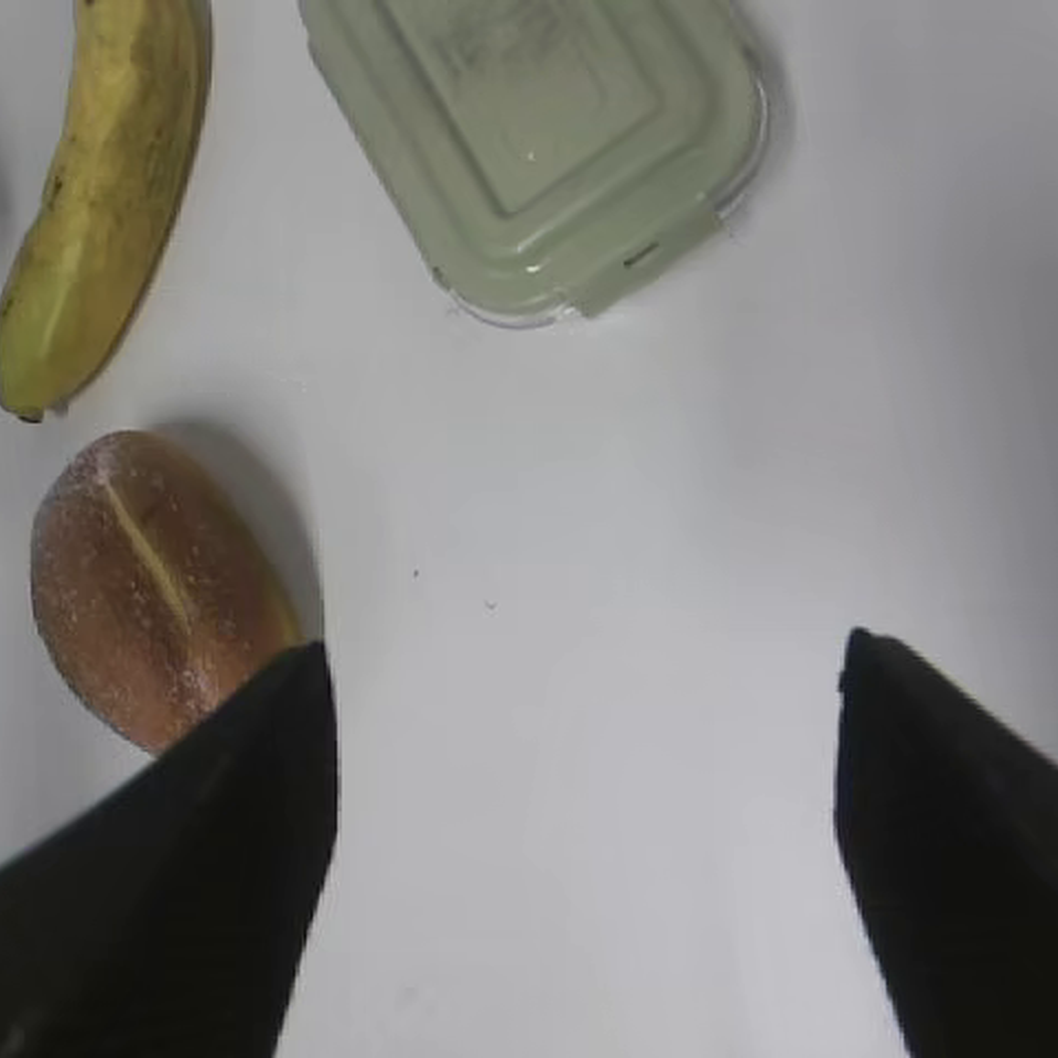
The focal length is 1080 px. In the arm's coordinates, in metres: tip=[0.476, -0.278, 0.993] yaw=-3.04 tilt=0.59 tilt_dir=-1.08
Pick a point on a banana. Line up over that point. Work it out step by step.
Banana: pixel (100, 199)
Where the gripper would land: (744, 652)
Error right in the picture ≈ -0.212 m
Error up in the picture ≈ 0.154 m
Picture right, in the arm's axes = (cos(yaw), sin(yaw)) = (cos(-3.04), sin(-3.04)) = (-0.995, -0.101)
Picture up, in the arm's axes = (-sin(yaw), cos(yaw)) = (0.101, -0.995)
Move = error right × picture right + error up × picture up = -0.212 × (-0.995, -0.101) + 0.154 × (0.101, -0.995) = (0.226, -0.132) m
New position = tip + move = (0.476, -0.278) + (0.226, -0.132) = (0.702, -0.410) m
Length of the move = √(0.226² + (-0.132)²) = 0.262 m
Already lined up (within 0.02 m)? 0.262 ≥ 0.02, so no
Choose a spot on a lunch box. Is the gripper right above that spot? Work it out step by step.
Lunch box: pixel (536, 142)
Where the gripper would land: (744, 652)
Error right in the picture ≈ -0.048 m
Error up in the picture ≈ 0.141 m
Picture right, in the arm's axes = (cos(yaw), sin(yaw)) = (cos(-3.04), sin(-3.04)) = (-0.995, -0.101)
Picture up, in the arm's axes = (-sin(yaw), cos(yaw)) = (0.101, -0.995)
Move = error right × picture right + error up × picture up = -0.048 × (-0.995, -0.101) + 0.141 × (0.101, -0.995) = (0.062, -0.135) m
New position = tip + move = (0.476, -0.278) + (0.062, -0.135) = (0.538, -0.413) m
Length of the move = √(0.062² + (-0.135)²) = 0.149 m
Lined up (within 0.02 m)? 0.149 ≥ 0.02, so no
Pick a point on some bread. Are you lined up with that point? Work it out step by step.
Bread: pixel (148, 585)
Where the gripper would land: (744, 652)
Error right in the picture ≈ -0.176 m
Error up in the picture ≈ 0.022 m
Picture right, in the arm's axes = (cos(yaw), sin(yaw)) = (cos(-3.04), sin(-3.04)) = (-0.995, -0.101)
Picture up, in the arm's axes = (-sin(yaw), cos(yaw)) = (0.101, -0.995)
Move = error right × picture right + error up × picture up = -0.176 × (-0.995, -0.101) + 0.022 × (0.101, -0.995) = (0.177, -0.004) m
New position = tip + move = (0.476, -0.278) + (0.177, -0.004) = (0.653, -0.282) m
Length of the move = √(0.177² + (-0.004)²) = 0.177 m
Lined up (within 0.02 m)? 0.177 ≥ 0.02, so no
